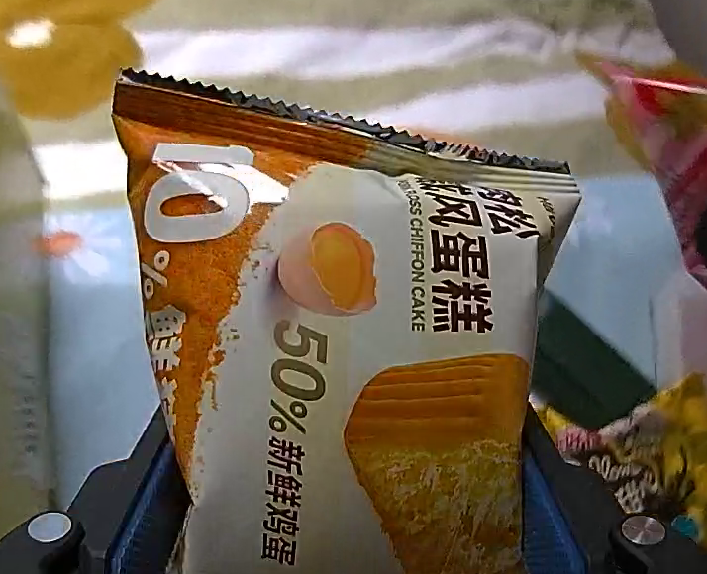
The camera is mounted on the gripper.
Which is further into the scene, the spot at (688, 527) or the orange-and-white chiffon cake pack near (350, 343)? spot at (688, 527)
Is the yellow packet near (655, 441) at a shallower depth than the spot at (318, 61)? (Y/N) Y
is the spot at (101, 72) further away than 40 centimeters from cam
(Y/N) Y
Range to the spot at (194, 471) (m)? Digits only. 0.087
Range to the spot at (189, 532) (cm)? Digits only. 8.5
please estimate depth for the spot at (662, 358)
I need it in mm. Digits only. 308
